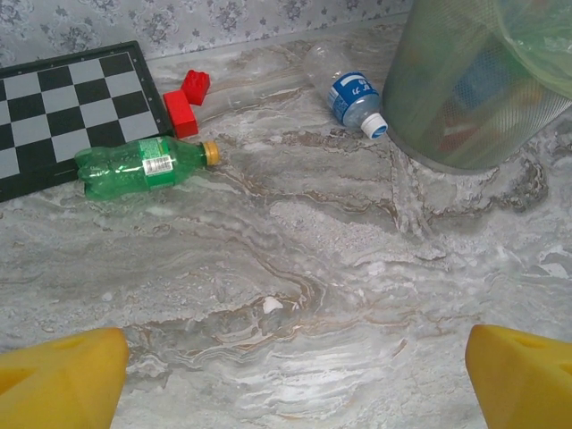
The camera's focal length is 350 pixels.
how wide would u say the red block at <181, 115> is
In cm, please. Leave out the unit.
3.1

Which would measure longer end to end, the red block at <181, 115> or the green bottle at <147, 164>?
green bottle

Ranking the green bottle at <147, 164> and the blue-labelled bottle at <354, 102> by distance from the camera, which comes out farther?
blue-labelled bottle

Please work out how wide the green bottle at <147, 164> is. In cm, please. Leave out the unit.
5.7

